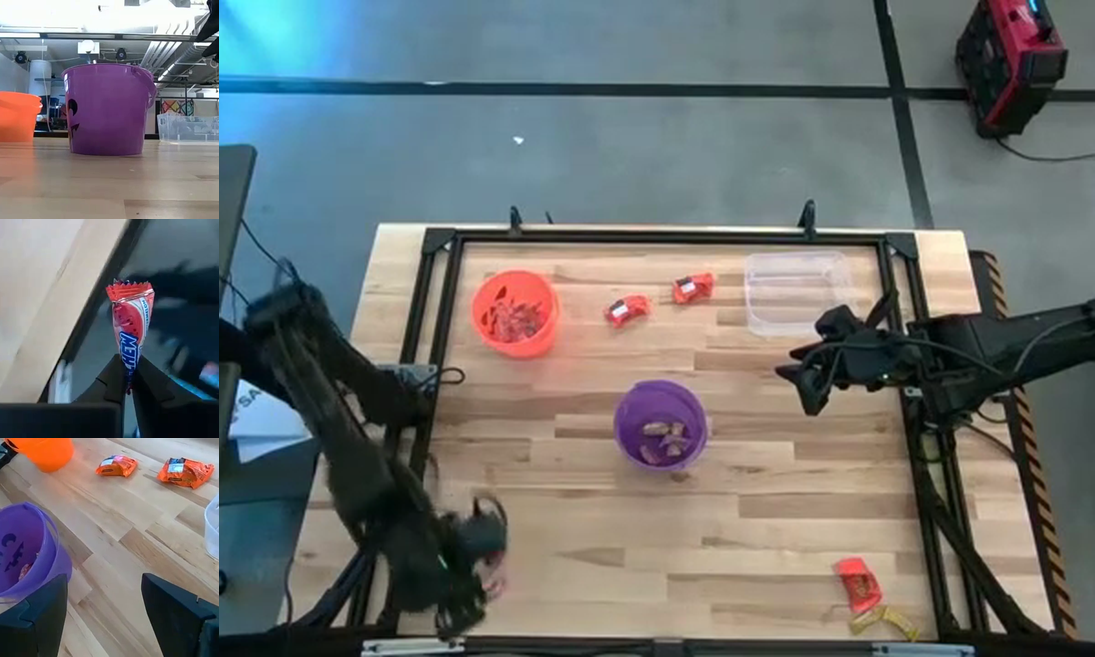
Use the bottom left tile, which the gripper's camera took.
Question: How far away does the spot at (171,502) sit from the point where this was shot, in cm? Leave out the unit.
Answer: 35.6

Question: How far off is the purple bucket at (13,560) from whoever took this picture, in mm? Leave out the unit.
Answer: 358

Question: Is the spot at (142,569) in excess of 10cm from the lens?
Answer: Yes

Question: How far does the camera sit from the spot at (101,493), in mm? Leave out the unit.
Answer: 412

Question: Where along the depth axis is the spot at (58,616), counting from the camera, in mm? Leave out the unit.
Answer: 82

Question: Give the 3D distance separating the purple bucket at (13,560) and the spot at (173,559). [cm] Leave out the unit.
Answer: 28.1

